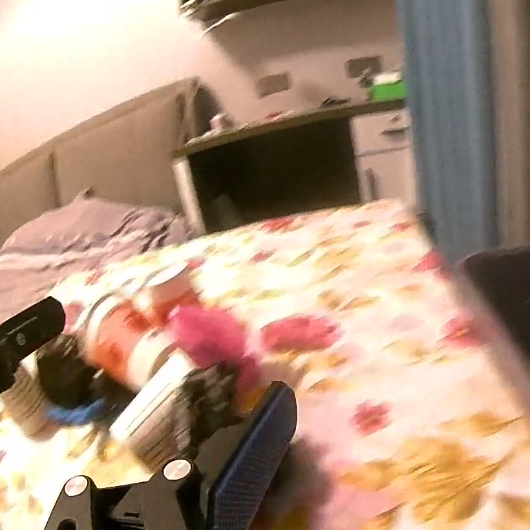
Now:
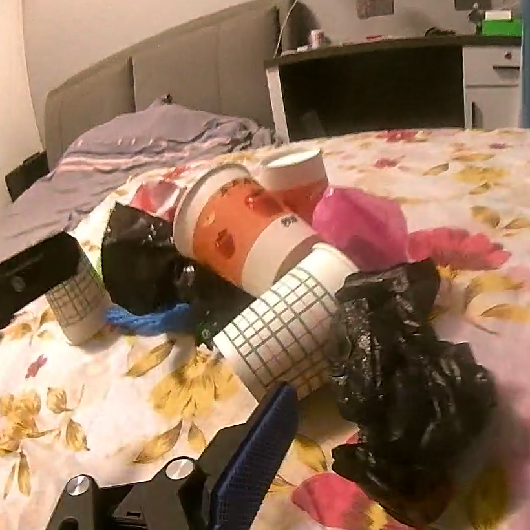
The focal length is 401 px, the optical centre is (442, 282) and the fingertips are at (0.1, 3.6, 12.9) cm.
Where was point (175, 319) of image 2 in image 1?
[96, 412]
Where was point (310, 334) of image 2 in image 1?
[165, 420]
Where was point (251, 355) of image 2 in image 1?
[131, 437]
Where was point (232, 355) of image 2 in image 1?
[121, 437]
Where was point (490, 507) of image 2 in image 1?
out of view
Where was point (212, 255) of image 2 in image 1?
[108, 364]
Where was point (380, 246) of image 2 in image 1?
[217, 348]
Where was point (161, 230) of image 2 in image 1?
[75, 345]
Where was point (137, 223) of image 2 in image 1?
[58, 340]
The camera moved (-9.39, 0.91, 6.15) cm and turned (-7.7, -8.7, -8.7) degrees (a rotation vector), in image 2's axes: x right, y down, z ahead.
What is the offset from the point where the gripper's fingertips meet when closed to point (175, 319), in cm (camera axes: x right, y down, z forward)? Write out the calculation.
In image 1: (96, 412)
Lens distortion: too large to triangulate
Estimated depth: about 24.3 cm
Right of the camera: about -19.5 cm
Down from the camera: about 2.7 cm
From the fingertips = (right, down, depth) - fingertips = (-19.5, 2.7, 24.3) - (0.1, 3.6, 12.9) = (-19.6, -0.9, 11.4) cm
Between the fingers? no
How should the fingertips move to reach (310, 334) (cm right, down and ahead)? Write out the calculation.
In image 1: (165, 420)
Lens distortion: too large to triangulate
Estimated depth: about 17.8 cm
Right of the camera: about -6.2 cm
Down from the camera: about 2.4 cm
From the fingertips = (right, down, depth) - fingertips = (-6.2, 2.4, 17.8) - (0.1, 3.6, 12.9) = (-6.3, -1.2, 4.9) cm
Between the fingers? no
